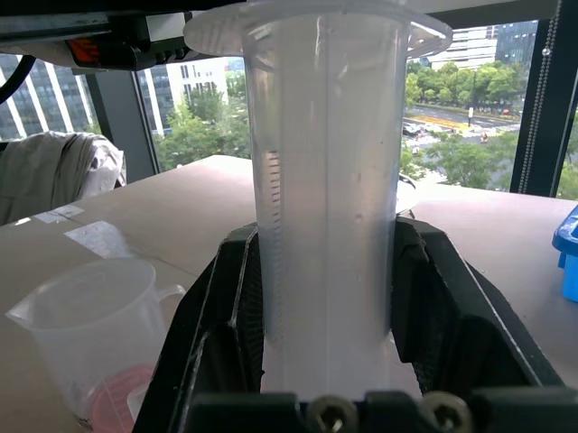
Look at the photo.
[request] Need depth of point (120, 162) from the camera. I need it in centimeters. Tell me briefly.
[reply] Along the camera's viewing axis, point (120, 162) is 105.7 cm out.
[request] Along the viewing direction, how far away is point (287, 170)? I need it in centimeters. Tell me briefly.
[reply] The camera sees point (287, 170) at a depth of 7.3 cm.
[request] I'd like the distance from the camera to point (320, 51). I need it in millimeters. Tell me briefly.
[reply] The depth of point (320, 51) is 66 mm.
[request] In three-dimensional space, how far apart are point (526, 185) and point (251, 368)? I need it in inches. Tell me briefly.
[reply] The 3D distance between point (526, 185) and point (251, 368) comes to 28.7 in.
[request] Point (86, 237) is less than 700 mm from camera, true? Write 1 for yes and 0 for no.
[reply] 1
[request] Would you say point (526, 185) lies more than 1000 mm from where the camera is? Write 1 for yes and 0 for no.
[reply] 0
